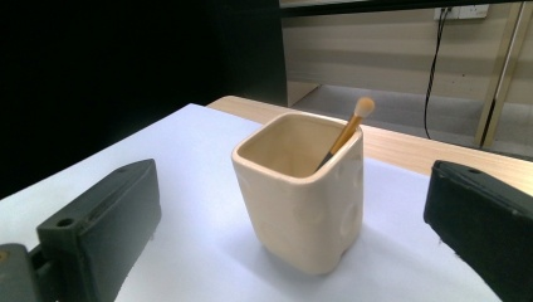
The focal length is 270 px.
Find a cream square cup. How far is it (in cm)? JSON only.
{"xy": [302, 199], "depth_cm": 17.5}
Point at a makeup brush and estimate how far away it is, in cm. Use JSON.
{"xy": [365, 105], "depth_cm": 19.3}
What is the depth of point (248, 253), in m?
0.263
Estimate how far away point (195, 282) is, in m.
0.249
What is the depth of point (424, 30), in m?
1.150
